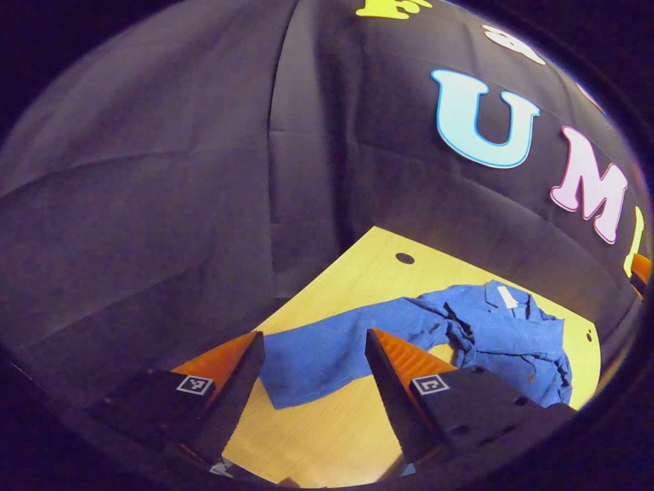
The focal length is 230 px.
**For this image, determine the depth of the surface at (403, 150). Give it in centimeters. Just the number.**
57.7

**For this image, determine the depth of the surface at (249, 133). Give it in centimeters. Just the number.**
55.9

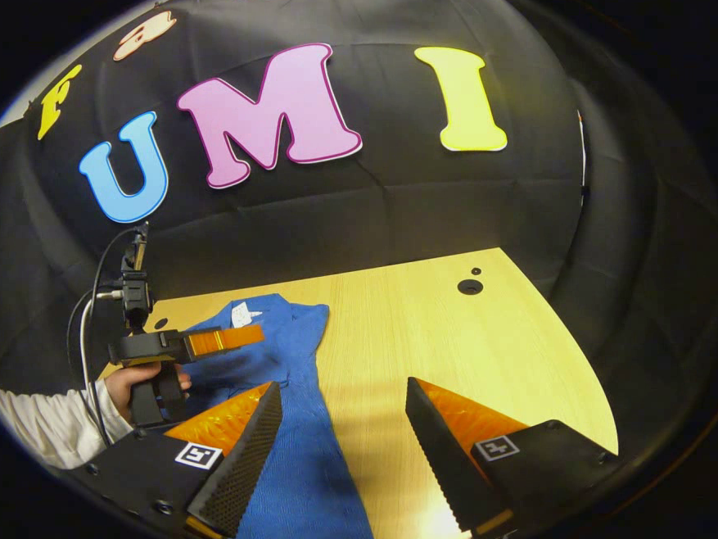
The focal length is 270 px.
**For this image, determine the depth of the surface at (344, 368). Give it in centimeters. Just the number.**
41.1

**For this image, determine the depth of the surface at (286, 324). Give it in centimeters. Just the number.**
52.7

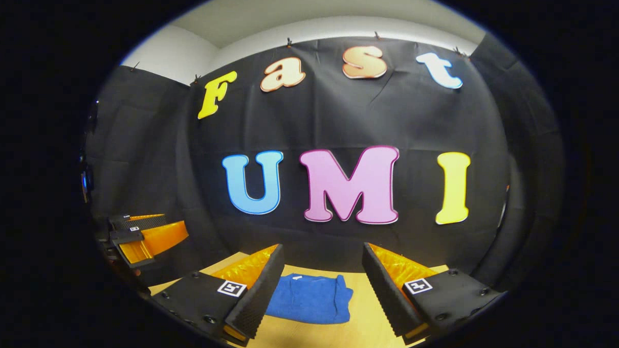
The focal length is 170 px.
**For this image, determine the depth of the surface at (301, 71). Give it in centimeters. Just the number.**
62.5

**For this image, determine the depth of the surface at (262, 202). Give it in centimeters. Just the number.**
69.3

